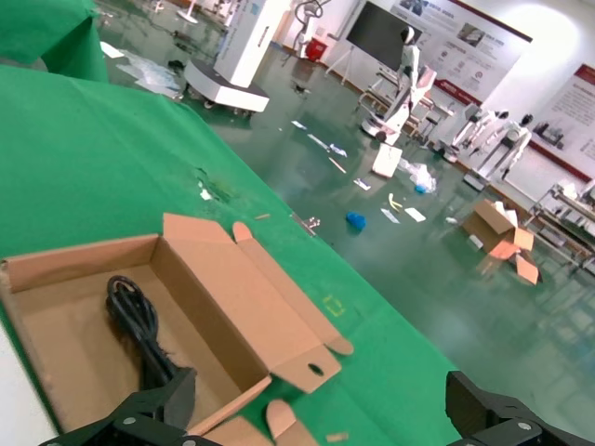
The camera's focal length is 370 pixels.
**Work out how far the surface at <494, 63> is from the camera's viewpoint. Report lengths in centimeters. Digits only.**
583.7

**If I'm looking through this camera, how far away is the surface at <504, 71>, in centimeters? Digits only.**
578.4

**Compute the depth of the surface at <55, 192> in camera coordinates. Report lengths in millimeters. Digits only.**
518

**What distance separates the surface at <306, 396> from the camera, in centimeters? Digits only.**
47.4

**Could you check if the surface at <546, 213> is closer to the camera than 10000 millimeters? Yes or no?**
Yes

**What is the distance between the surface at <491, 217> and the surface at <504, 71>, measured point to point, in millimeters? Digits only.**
3408

